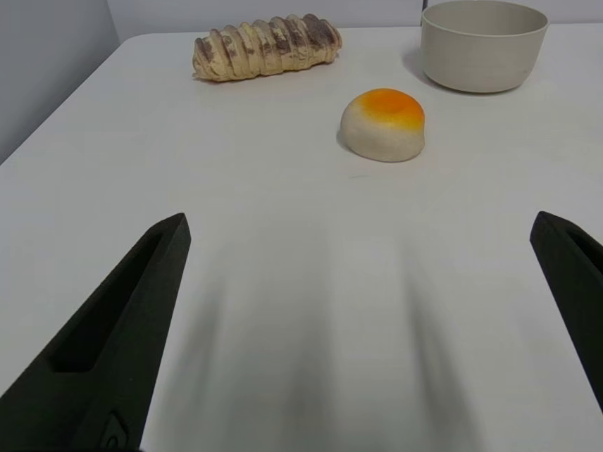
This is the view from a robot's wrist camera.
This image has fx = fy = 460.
At full length, the striped brown bread roll at (264, 48) measures close to 15 cm.
